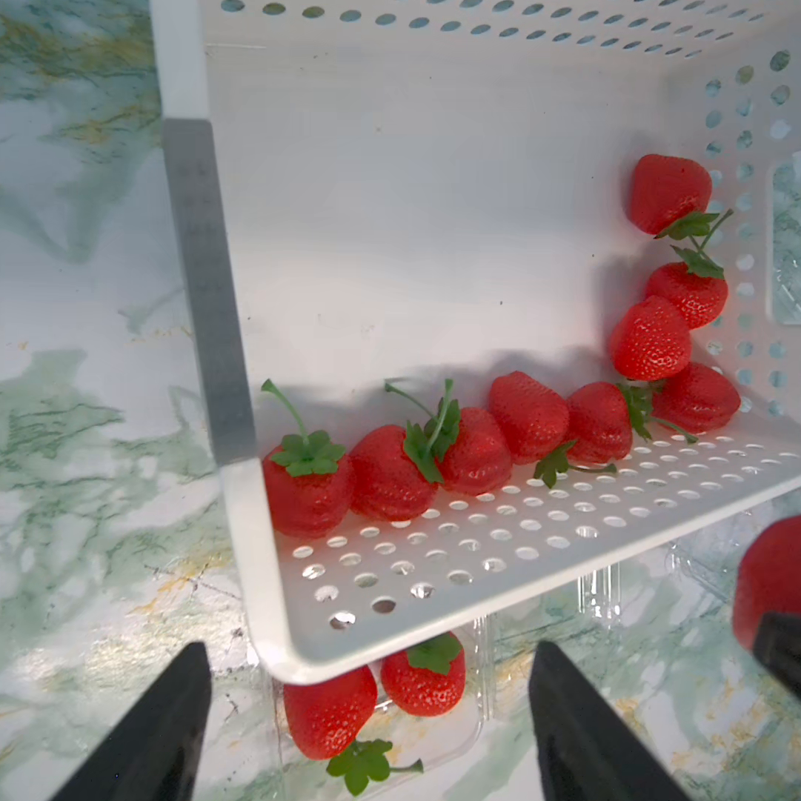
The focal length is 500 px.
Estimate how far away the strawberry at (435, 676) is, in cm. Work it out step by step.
True span ≈ 3.8 cm
Edge pixels: (389, 696), (464, 665)
Span in pixels = √((464 − 389)² + (696 − 665)²) = 81 px
Depth = focal length × true span / span in pixels = 500 × 3.8 / 81 = 23.5 cm
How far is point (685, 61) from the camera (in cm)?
26.4
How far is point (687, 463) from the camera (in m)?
0.257
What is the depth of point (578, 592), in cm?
29.9
